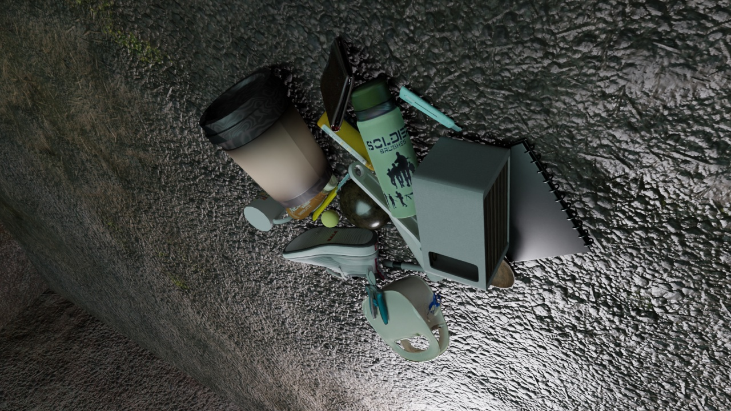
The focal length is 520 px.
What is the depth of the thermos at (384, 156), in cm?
88.4
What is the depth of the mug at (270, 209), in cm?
120.9
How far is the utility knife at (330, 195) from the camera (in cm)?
112.8
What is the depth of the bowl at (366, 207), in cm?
107.4
